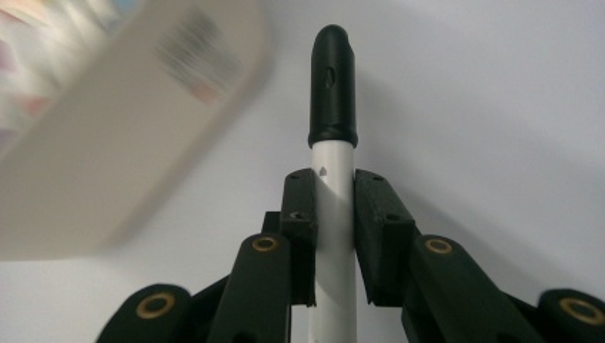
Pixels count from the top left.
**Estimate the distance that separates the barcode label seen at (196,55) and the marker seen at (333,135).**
Best guess: 66 millimetres.

